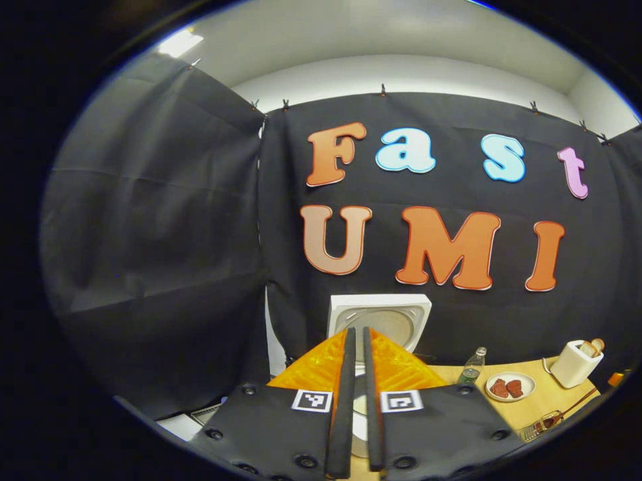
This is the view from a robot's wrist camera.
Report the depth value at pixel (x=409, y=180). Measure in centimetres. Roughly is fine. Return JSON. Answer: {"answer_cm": 72}
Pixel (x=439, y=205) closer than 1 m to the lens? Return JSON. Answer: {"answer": true}
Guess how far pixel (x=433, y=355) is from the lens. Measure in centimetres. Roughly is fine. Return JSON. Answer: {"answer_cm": 66}
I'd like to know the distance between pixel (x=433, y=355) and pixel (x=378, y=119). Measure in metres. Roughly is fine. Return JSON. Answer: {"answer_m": 1.18}
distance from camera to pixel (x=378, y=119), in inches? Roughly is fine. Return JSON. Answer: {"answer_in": 31}
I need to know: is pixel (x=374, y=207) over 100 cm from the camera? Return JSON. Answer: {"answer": false}
